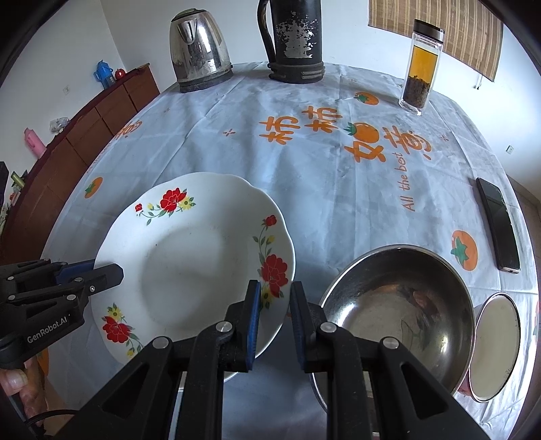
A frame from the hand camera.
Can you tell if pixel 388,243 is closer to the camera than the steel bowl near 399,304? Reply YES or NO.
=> NO
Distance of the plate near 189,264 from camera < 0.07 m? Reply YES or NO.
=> NO
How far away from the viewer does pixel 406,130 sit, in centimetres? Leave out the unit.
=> 27.5
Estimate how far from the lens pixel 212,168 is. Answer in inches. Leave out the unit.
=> 10.1
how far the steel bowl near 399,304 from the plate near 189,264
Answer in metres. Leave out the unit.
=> 0.170
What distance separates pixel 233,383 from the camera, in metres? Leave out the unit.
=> 0.137
